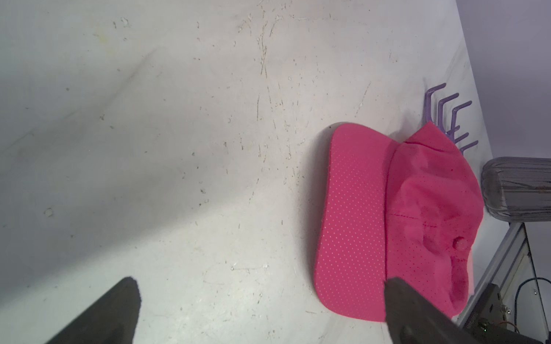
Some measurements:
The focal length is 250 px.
Farther one, point (18, 309) or point (264, 262)? Point (264, 262)
Depth to point (493, 239), please. 46.1 cm
In this picture, how far from the camera is point (215, 14)? 18.1 cm
Quick one: depth of point (322, 148)? 23.8 cm
Point (198, 227) — depth? 16.9 cm
What's the camera depth reading for point (315, 297)? 22.2 cm
Checking: how far is point (215, 14) from point (18, 309)? 20.2 cm
What is the direct line distance between point (264, 262) and point (315, 297)? 6.1 cm
